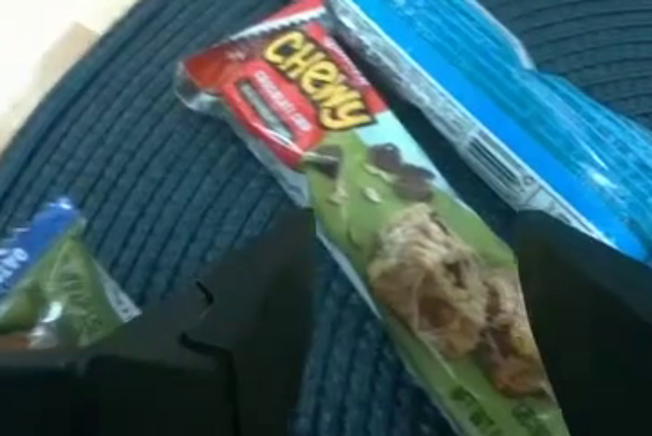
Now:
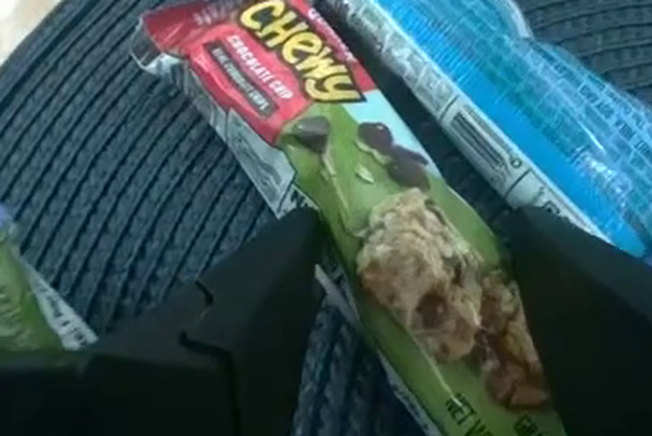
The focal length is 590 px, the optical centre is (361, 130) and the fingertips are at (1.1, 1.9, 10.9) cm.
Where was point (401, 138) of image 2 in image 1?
[410, 156]
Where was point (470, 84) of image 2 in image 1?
[483, 112]
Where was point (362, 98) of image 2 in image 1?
[373, 121]
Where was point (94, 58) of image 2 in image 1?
[143, 77]
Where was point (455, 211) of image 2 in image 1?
[461, 221]
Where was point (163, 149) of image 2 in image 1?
[206, 160]
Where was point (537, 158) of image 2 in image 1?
[546, 175]
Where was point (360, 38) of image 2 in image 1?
[379, 73]
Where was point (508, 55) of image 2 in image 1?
[516, 85]
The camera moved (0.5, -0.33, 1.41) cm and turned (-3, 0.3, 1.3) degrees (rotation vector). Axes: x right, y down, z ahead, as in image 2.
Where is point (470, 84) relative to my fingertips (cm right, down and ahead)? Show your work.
Match in image 1: (483, 112)
Lens distortion: small
Without the rotation = (483, 112) rotated by (3, -0.3, -1.3) degrees = (479, 78)
Parallax in x = 479 - 470 = 9 px, too small to triangulate
Estimated depth ≈ 11.7 cm
Right of the camera = (x - centre x) × depth / focal length = (470 - 361) × 11.7 / 590 = 2.2 cm
Down from the camera = (y - centre y) × depth / focal length = (84 - 130) × 11.7 / 590 = -0.9 cm
From the fingertips = (right, down, depth) - fingertips = (2.2, -0.9, 11.7) - (1.1, 1.9, 10.9) = (1.1, -2.8, 0.8) cm
Would closing now pinch that exact spot? no
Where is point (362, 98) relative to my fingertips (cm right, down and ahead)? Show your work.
Match in image 1: (373, 121)
Lens distortion: small
Without the rotation = (373, 121) rotated by (3, -0.3, -1.3) degrees = (369, 90)
Parallax in y = 90 - 98 = -8 px, too small to triangulate
Estimated depth ≈ 11.4 cm
Right of the camera = (x - centre x) × depth / focal length = (362 - 361) × 11.4 / 590 = 0.0 cm
Down from the camera = (y - centre y) × depth / focal length = (98 - 130) × 11.4 / 590 = -0.6 cm
From the fingertips = (right, down, depth) - fingertips = (0.0, -0.6, 11.4) - (1.1, 1.9, 10.9) = (-1.1, -2.5, 0.5) cm
Would closing now pinch that exact spot? no
